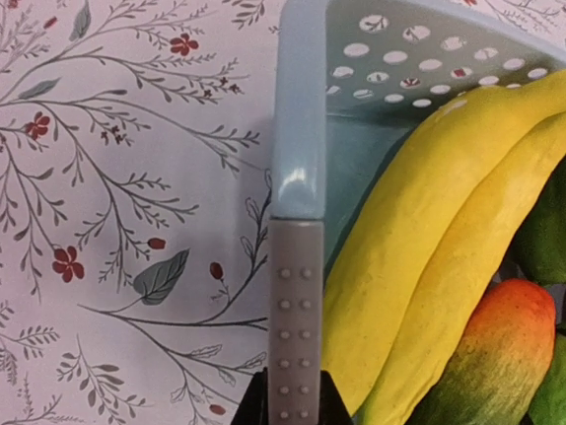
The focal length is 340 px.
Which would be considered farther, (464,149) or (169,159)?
(169,159)

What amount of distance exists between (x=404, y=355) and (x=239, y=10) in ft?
0.604

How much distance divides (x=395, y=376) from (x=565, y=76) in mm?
123

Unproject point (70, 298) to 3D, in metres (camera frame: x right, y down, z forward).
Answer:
(-0.106, 0.042, 0.141)

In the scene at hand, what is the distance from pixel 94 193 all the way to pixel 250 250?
8.2 cm

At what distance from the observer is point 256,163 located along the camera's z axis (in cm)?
15.8

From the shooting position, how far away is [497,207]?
4.00 inches

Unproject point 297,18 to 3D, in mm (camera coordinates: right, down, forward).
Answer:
(3, -42, 65)

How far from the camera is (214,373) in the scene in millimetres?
148

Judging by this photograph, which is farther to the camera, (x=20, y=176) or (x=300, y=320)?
(x=20, y=176)

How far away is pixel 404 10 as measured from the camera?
0.075 metres

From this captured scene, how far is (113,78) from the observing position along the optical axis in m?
0.152

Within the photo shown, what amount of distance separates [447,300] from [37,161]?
198 mm

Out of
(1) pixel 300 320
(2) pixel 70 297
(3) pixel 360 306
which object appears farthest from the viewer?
(2) pixel 70 297

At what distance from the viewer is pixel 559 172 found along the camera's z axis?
124mm

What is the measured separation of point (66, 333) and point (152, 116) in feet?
0.389

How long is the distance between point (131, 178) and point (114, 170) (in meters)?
0.010

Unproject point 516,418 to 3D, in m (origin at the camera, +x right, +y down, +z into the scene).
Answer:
(0.105, 0.093, 0.106)

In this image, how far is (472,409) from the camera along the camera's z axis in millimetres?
109

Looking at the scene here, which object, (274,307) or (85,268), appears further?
(85,268)

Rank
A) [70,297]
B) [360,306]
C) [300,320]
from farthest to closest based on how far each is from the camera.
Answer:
[70,297] > [360,306] > [300,320]

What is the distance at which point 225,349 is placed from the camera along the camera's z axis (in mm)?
150

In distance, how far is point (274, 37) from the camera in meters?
0.164
